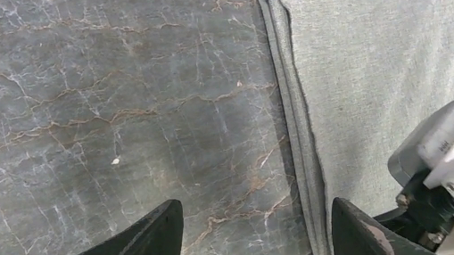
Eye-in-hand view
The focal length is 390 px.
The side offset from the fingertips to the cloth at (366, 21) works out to 4 inches right.
